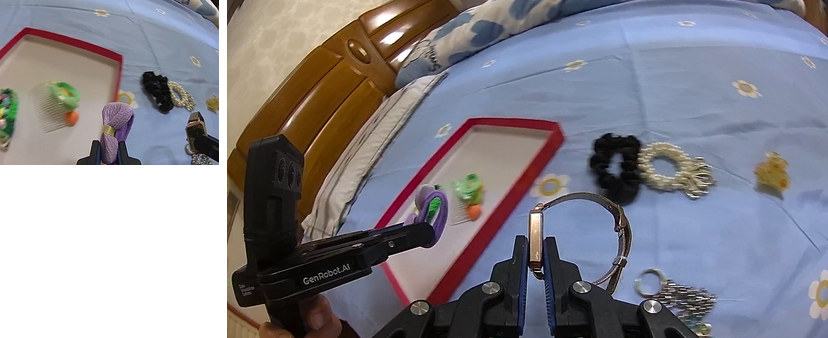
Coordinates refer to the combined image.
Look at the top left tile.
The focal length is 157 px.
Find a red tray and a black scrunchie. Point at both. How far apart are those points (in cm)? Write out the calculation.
Red tray: at (75, 41), depth: about 28.0 cm
Black scrunchie: at (157, 91), depth: about 27.4 cm
Gap across the image: about 18.2 cm
Depth gap = 28.0 - 27.4 = 0.6 cm
Distance = sqrt(gap across the image^2 + depth gap^2) = sqrt(18.2^2 + 0.6^2) = 18.2 cm
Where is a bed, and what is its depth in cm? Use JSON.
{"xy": [166, 40], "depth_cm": 43.7}
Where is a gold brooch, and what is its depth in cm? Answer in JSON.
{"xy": [214, 104], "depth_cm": 32.8}
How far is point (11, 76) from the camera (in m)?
0.221
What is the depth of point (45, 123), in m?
0.201
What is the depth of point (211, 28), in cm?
81.2
